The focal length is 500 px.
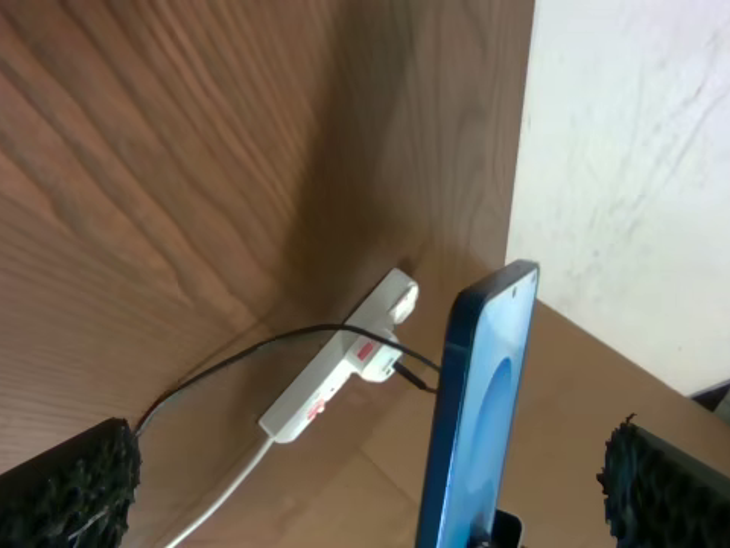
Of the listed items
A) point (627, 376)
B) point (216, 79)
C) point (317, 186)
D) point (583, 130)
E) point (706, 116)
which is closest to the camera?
point (216, 79)

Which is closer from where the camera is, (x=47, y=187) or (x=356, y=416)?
(x=47, y=187)

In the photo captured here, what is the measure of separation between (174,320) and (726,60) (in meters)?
0.398

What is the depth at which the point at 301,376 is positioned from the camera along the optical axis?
1.581 feet

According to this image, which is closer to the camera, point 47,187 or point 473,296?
point 473,296

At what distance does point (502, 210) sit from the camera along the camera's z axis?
684 mm

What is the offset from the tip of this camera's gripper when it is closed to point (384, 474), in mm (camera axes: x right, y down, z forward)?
(32, 311, 754)

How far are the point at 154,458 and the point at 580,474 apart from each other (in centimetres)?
66.1

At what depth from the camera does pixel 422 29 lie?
31.1 cm

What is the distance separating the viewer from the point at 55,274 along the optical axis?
219 mm

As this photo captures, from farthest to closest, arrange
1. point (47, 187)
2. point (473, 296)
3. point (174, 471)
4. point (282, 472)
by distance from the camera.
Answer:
point (282, 472) > point (174, 471) > point (47, 187) > point (473, 296)

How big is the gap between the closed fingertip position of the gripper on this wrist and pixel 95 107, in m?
0.171

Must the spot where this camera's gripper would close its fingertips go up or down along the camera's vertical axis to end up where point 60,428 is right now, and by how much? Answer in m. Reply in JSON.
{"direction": "down", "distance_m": 0.053}

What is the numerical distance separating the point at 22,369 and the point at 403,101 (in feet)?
0.897

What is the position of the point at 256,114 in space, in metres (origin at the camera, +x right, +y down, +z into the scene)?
(-0.055, -0.080, 0.251)

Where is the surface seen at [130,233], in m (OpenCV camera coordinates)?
(-0.111, -0.019, 0.236)

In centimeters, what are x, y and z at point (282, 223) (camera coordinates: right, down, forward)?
(-5.3, -3.3, 32.1)

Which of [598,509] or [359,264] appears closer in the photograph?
[359,264]

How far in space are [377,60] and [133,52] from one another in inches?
5.94

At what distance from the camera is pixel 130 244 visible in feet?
0.785

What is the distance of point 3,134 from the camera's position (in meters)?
0.172

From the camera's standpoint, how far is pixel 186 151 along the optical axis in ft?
0.761

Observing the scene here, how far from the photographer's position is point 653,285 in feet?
1.975

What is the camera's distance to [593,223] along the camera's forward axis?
1.928ft

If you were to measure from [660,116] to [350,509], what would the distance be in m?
0.734

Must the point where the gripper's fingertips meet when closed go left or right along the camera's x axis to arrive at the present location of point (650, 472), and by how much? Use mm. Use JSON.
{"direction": "right", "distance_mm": 46}

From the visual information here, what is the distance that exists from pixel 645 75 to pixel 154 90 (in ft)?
1.183
